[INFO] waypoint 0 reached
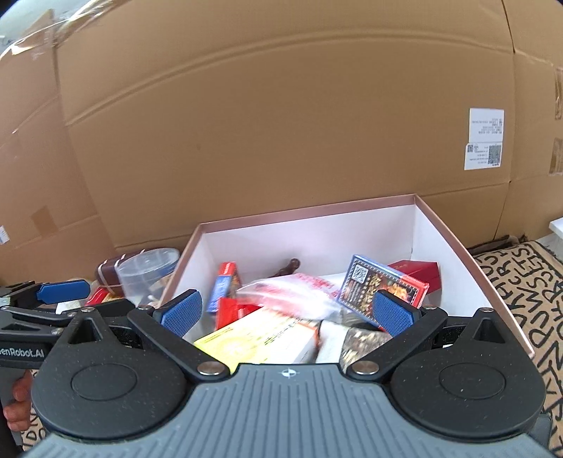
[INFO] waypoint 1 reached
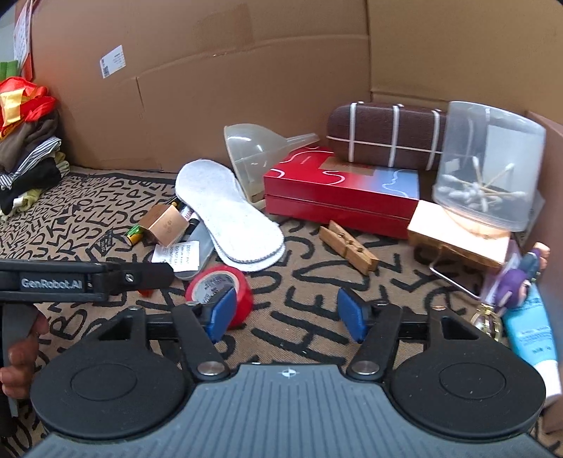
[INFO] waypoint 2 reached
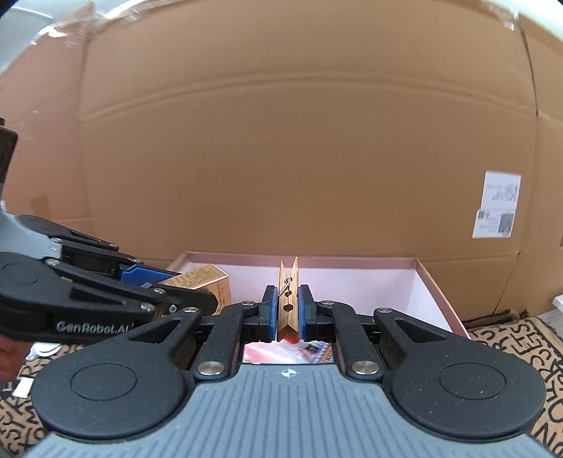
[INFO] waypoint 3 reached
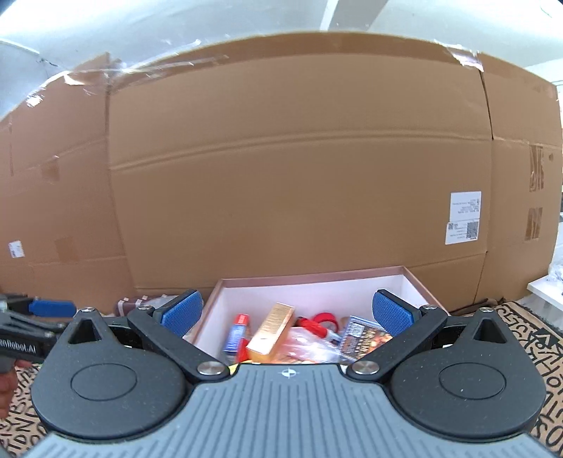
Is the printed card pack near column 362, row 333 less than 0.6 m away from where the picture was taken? yep
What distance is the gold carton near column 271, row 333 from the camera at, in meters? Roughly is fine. 0.30 m
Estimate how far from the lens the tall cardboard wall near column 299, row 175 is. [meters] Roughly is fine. 0.37 m
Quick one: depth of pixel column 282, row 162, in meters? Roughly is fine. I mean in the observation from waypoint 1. 0.27 m
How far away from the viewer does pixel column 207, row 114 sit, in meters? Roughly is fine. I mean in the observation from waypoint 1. 0.33 m
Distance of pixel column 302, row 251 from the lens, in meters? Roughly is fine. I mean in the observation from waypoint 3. 0.40 m
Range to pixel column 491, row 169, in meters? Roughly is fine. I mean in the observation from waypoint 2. 0.26 m
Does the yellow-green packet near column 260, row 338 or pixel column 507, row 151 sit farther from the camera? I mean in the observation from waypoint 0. pixel column 507, row 151
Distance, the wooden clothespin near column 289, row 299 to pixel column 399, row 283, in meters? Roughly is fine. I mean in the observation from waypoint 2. 0.24 m
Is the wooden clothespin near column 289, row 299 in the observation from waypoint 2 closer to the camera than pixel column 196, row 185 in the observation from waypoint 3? yep
